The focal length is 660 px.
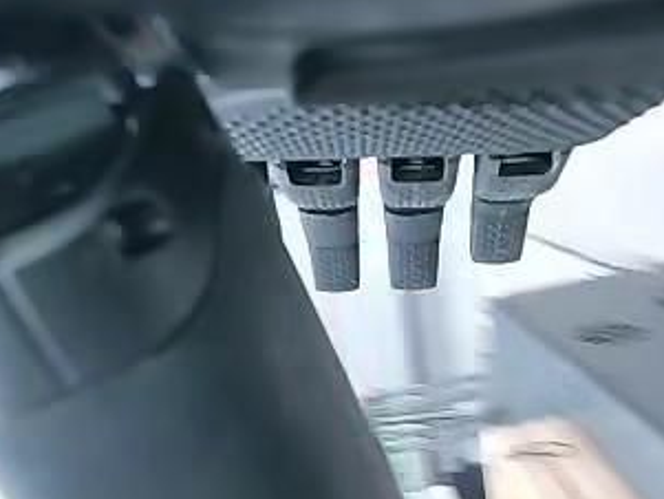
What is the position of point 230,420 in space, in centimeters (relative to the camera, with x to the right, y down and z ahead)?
(-0.9, 1.5, 5.7)

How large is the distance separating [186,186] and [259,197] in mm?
10

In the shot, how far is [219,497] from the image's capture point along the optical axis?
0.190 feet

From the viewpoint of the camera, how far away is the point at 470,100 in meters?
0.06

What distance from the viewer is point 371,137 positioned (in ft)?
0.28

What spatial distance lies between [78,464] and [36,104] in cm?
2.9

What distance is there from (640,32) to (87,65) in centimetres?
3.9

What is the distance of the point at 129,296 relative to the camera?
51 millimetres

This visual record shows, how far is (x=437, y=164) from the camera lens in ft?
0.44

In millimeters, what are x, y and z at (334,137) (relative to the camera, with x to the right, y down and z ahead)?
(0, -14, 85)

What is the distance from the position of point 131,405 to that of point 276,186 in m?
0.08

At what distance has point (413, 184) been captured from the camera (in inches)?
5.38

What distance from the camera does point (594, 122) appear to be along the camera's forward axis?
0.08 metres

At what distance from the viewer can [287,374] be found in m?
0.06

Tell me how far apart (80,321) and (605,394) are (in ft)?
3.18

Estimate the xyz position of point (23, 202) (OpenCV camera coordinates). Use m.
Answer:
(-0.022, -0.003, 0.048)

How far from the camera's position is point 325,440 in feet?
0.21
